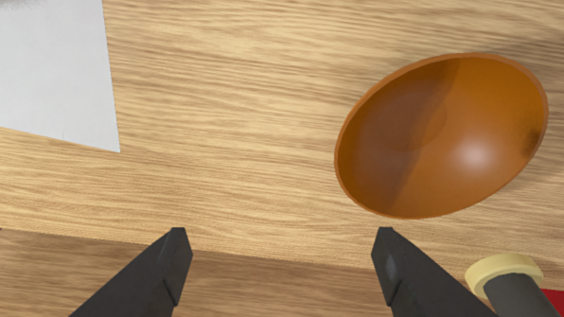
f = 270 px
How far is the bowl at pixel (440,135) from me, looking through this camera? Answer in centimeters. 26.8
How far into the scene is point (380,180), counting from the camera? Answer in centimeters. 28.1
I'm trying to tell which is farther from the camera, point (136,75) or point (232,143). point (232,143)
What's the 3D distance point (136,75) to the bowl at pixel (440,135)? Answer in centimeters. 29.8
